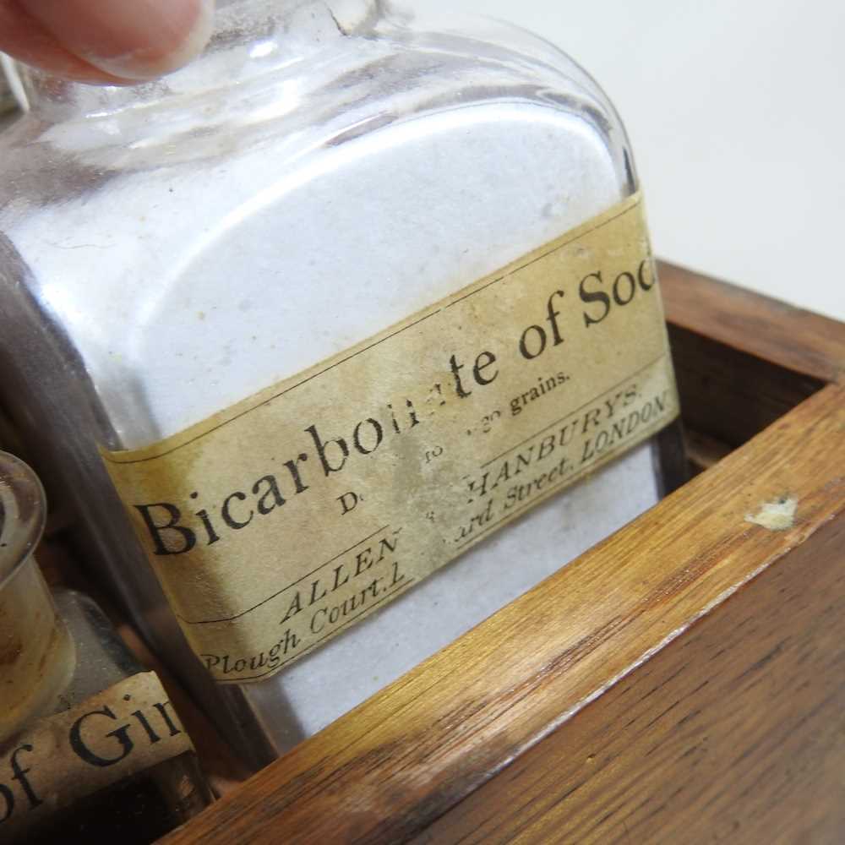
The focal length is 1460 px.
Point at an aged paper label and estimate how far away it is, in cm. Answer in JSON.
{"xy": [404, 449], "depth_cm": 11.2}
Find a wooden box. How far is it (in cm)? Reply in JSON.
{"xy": [632, 645], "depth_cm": 10.5}
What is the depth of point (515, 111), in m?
0.109
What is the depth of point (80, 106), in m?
0.110
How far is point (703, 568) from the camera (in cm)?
10.9
